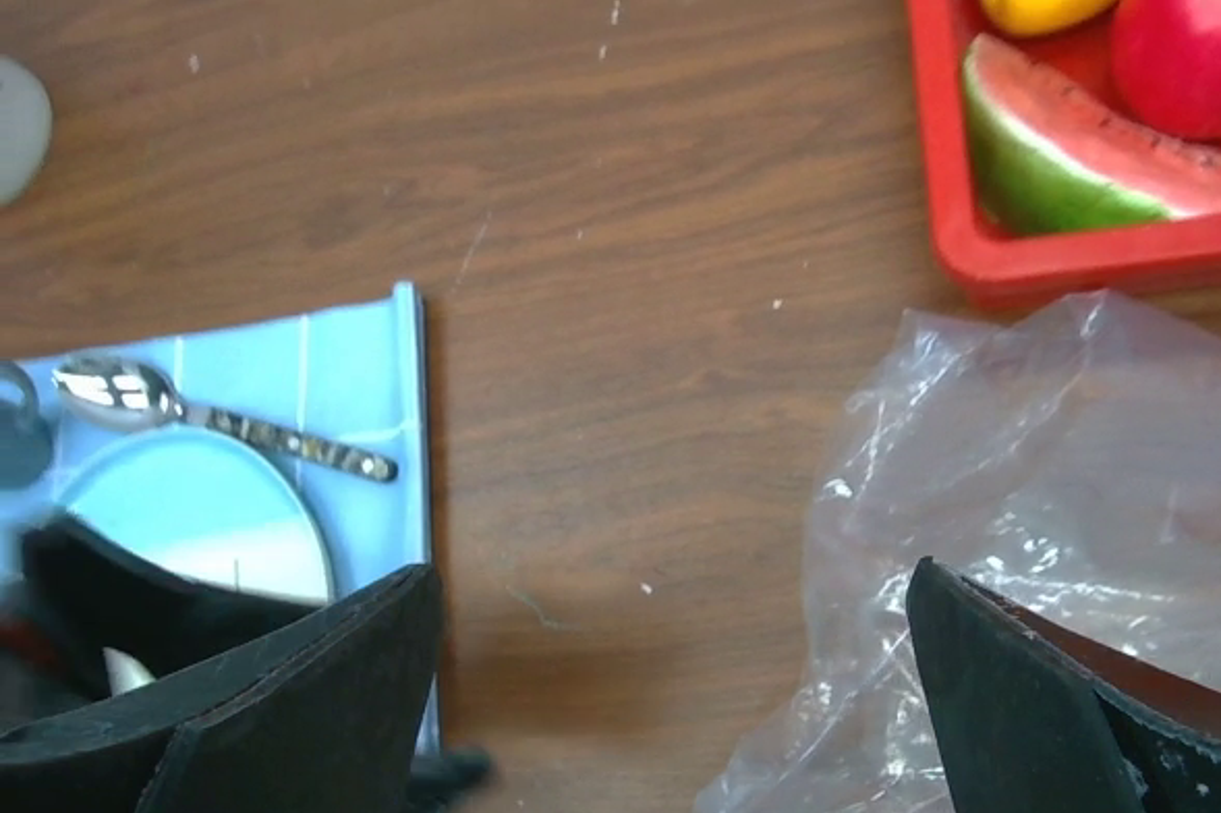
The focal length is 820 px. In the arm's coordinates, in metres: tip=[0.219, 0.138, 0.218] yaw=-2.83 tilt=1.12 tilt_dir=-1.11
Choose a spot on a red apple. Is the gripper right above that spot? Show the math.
Red apple: pixel (1217, 57)
Going straight down, the gripper lands at: (819, 630)
Offset right in the image ≈ 0.150 m
Offset up in the image ≈ 0.185 m
Image right, in the arm's axes = (cos(yaw), sin(yaw)) = (cos(-2.83), sin(-2.83)) = (-0.952, -0.307)
Image up, in the arm's axes = (-sin(yaw), cos(yaw)) = (0.307, -0.952)
Move = offset right · image right + offset up · image up = 0.150 · (-0.952, -0.307) + 0.185 · (0.307, -0.952) = (-0.086, -0.222) m
New position = tip + move = (0.219, 0.138) + (-0.086, -0.222) = (0.133, -0.084) m
Length of the move = √((-0.086)² + (-0.222)²) = 0.238 m
Lined up (within 0.02 m)? 0.238 ≥ 0.02, so no
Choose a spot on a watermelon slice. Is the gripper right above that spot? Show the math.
Watermelon slice: pixel (1062, 162)
Going straight down, the gripper lands at: (819, 630)
Offset right in the image ≈ 0.102 m
Offset up in the image ≈ 0.164 m
Image right, in the arm's axes = (cos(yaw), sin(yaw)) = (cos(-2.83), sin(-2.83)) = (-0.952, -0.307)
Image up, in the arm's axes = (-sin(yaw), cos(yaw)) = (0.307, -0.952)
Move = offset right · image right + offset up · image up = 0.102 · (-0.952, -0.307) + 0.164 · (0.307, -0.952) = (-0.047, -0.187) m
New position = tip + move = (0.219, 0.138) + (-0.047, -0.187) = (0.172, -0.049) m
Length of the move = √((-0.047)² + (-0.187)²) = 0.193 m
Lined up (within 0.02 m)? 0.193 ≥ 0.02, so no
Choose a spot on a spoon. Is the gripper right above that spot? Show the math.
Spoon: pixel (121, 395)
Going straight down, the gripper lands at: (819, 630)
Offset right in the image ≈ -0.357 m
Offset up in the image ≈ 0.125 m
Image right, in the arm's axes = (cos(yaw), sin(yaw)) = (cos(-2.83), sin(-2.83)) = (-0.952, -0.307)
Image up, in the arm's axes = (-sin(yaw), cos(yaw)) = (0.307, -0.952)
Move = offset right · image right + offset up · image up = -0.357 · (-0.952, -0.307) + 0.125 · (0.307, -0.952) = (0.378, -0.009) m
New position = tip + move = (0.219, 0.138) + (0.378, -0.009) = (0.597, 0.129) m
Length of the move = √(0.378² + (-0.009)²) = 0.378 m
Lined up (within 0.02 m)? 0.378 ≥ 0.02, so no
